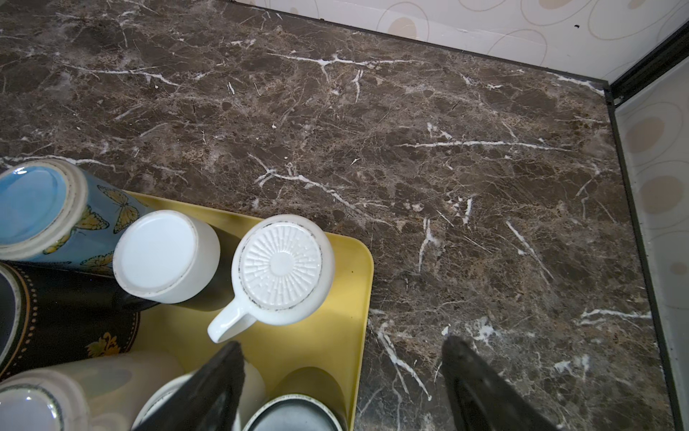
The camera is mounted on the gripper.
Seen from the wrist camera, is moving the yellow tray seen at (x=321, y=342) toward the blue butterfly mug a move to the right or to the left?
Left
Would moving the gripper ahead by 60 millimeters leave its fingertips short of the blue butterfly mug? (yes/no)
Yes
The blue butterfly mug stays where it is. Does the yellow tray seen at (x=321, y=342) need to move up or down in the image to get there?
Up
